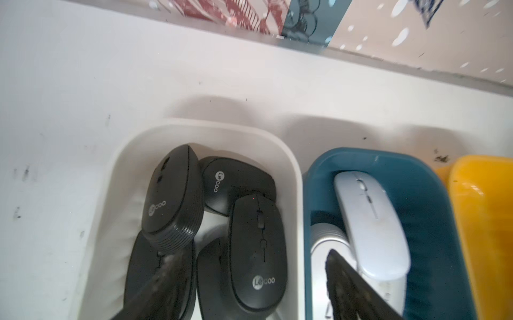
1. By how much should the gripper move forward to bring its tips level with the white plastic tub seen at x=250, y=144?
about 11.0 cm
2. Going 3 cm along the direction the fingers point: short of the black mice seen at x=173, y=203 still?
yes
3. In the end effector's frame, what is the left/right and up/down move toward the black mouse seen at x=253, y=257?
left 0.1 cm; down 5.0 cm
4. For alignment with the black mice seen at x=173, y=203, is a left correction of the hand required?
yes
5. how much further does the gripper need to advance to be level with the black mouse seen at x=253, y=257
about 3.6 cm
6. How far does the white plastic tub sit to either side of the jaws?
left 0.5 cm
